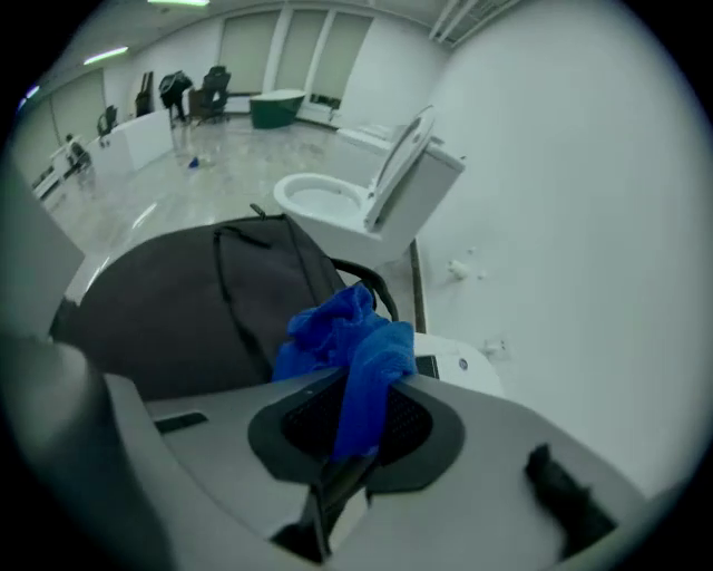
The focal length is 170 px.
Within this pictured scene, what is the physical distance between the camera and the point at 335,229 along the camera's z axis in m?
0.562

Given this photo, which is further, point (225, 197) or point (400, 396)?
point (225, 197)

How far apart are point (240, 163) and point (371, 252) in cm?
170.4

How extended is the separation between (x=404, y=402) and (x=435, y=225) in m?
1.140

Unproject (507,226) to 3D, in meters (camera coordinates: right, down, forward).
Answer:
(0.540, -0.216, 0.477)

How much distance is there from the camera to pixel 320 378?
0.086m

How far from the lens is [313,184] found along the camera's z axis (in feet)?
2.337

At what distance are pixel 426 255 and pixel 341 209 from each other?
61.5cm

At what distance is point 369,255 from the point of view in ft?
2.149

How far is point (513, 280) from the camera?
422 millimetres

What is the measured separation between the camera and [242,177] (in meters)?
1.094

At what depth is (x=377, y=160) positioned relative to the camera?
1.145 metres

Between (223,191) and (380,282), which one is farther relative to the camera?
(223,191)

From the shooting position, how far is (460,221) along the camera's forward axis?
2.495 feet

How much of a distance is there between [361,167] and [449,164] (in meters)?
1.144

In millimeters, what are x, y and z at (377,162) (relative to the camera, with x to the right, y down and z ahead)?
(138, -989, 1158)

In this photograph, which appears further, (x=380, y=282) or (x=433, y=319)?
(x=433, y=319)
